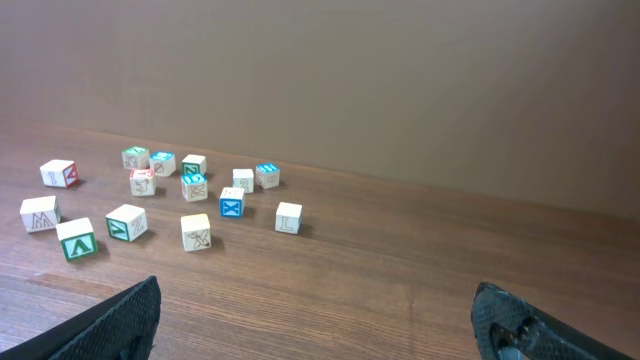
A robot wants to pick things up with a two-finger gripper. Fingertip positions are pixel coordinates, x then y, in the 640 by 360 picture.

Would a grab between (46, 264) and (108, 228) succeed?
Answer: No

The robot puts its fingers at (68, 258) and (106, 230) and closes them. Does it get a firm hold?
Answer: No

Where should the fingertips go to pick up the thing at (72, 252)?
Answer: [[49, 253], [106, 238]]

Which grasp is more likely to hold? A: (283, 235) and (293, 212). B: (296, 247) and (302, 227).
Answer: A

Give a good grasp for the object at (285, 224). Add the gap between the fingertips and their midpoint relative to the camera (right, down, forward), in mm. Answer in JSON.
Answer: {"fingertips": [[263, 228], [312, 221]], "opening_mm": 71, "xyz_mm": [-38, 62, 436]}

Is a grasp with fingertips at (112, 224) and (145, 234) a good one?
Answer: Yes

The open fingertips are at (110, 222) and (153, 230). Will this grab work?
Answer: Yes

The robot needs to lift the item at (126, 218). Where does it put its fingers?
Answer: [[103, 221], [157, 233]]

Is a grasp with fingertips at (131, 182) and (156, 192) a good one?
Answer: Yes

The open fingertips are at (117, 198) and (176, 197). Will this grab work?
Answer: No

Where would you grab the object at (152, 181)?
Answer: [[114, 190], [171, 187]]

